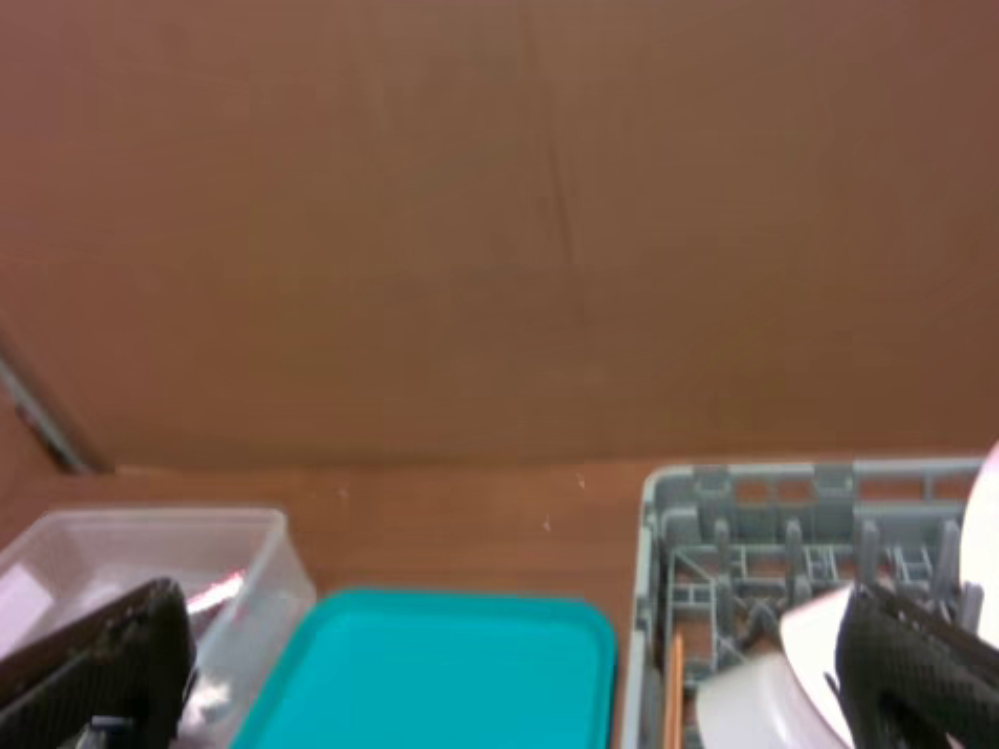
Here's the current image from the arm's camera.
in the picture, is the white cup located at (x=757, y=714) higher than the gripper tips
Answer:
no
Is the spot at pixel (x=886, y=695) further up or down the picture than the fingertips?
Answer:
down
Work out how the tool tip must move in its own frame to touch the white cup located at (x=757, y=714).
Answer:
5.2 in to the right, 10.0 in down and 7.3 in forward
